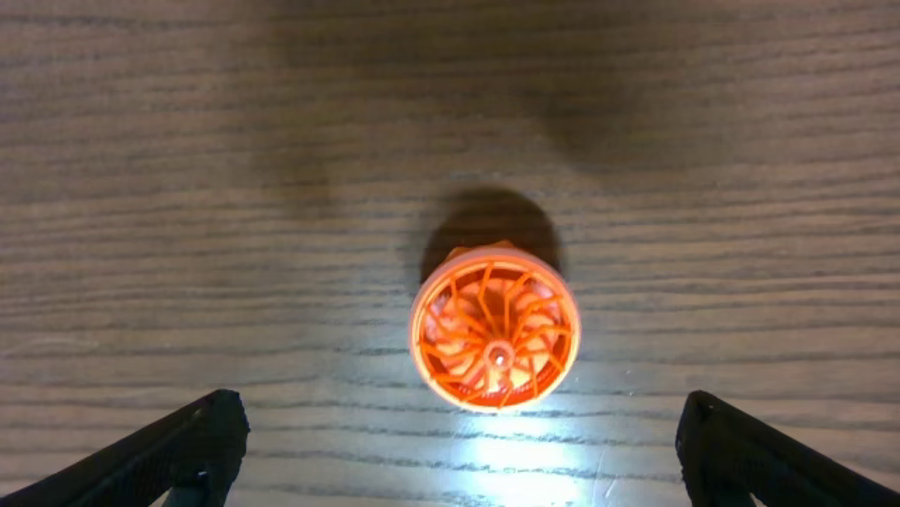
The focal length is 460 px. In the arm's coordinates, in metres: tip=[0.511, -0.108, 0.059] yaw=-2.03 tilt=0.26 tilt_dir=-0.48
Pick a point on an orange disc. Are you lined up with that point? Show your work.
Orange disc: pixel (495, 323)
Spot straight below the gripper: (450, 339)
Error right in the picture ≈ 0.013 m
Error up in the picture ≈ 0.005 m
Picture right, in the arm's axes = (cos(yaw), sin(yaw)) = (cos(-2.03), sin(-2.03)) = (-0.443, -0.896)
Picture up, in the arm's axes = (-sin(yaw), cos(yaw)) = (0.896, -0.443)
Move = error right · picture right + error up · picture up = 0.013 · (-0.443, -0.896) + 0.005 · (0.896, -0.443) = (-0.001, -0.014) m
Target = tip + move = (0.511, -0.108) + (-0.001, -0.014) = (0.510, -0.122) m
Length of the move = √((-0.001)² + (-0.014)²) = 0.014 m
Lined up (within 0.02 m)? 0.014 < 0.02, so yes
